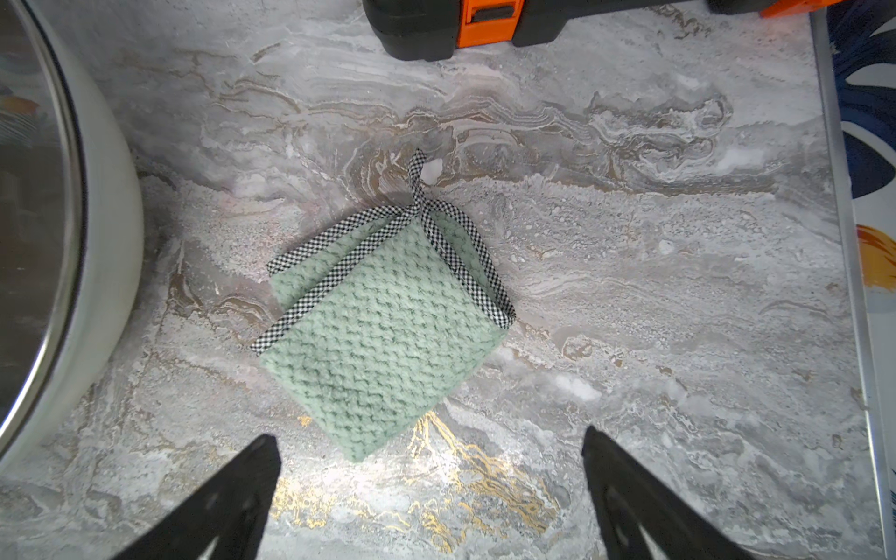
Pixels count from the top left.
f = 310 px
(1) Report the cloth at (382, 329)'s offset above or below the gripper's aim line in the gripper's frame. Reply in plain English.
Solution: The gripper should go 4 cm down.
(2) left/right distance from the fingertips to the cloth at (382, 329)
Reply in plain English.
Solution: It comes to 4 cm to the left.
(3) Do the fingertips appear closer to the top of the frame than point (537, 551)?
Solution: Yes.
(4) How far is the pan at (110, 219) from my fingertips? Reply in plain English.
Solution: Close to 20 cm.
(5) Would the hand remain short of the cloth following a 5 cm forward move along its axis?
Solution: Yes
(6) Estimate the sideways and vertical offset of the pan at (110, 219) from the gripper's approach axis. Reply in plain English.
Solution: Go 17 cm to the left and 4 cm up.
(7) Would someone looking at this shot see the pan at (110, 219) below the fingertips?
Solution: No.
